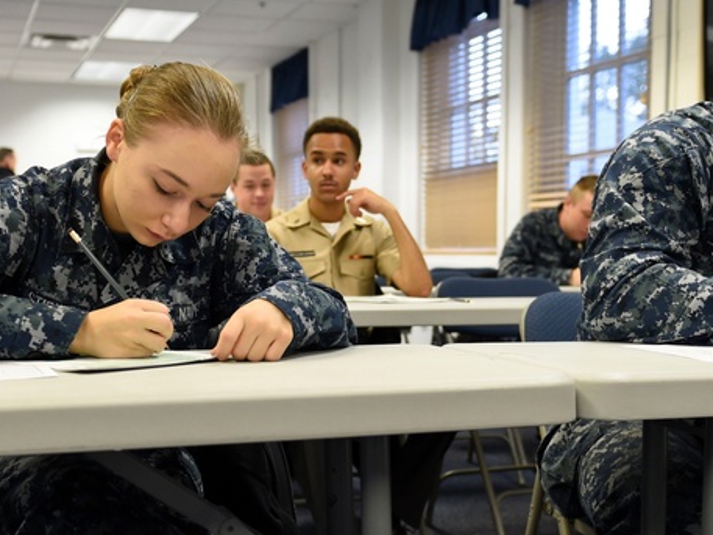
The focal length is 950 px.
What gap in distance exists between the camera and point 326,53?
8.51 m

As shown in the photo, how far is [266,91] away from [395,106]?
11.0 feet

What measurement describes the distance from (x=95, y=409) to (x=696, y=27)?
4.12 metres

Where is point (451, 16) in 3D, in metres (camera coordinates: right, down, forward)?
(0.65, -1.70, 6.40)

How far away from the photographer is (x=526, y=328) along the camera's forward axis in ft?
5.96

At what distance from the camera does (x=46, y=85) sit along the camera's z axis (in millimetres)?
10859

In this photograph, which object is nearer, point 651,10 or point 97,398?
point 97,398

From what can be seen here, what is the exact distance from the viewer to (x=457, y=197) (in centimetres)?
680

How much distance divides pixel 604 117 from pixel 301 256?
2.41 metres

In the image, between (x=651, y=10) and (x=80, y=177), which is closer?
(x=80, y=177)

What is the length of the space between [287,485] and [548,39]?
481 cm

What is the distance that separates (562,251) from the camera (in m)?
4.45

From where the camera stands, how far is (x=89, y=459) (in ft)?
3.51

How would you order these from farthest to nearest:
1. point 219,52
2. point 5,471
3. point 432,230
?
point 219,52, point 432,230, point 5,471

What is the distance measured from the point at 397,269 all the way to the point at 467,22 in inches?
130

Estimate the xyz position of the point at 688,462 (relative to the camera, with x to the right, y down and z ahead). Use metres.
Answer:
(0.45, 0.26, 1.26)

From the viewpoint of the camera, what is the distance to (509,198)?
6.05 metres

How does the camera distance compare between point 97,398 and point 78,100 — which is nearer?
point 97,398

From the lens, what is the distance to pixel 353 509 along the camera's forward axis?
44.5 inches

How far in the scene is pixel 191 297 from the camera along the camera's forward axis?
145cm

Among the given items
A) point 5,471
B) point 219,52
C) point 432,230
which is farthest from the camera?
point 219,52

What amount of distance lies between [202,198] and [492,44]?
5.26 metres

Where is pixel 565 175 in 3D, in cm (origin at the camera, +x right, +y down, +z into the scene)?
(124, -55, 557)
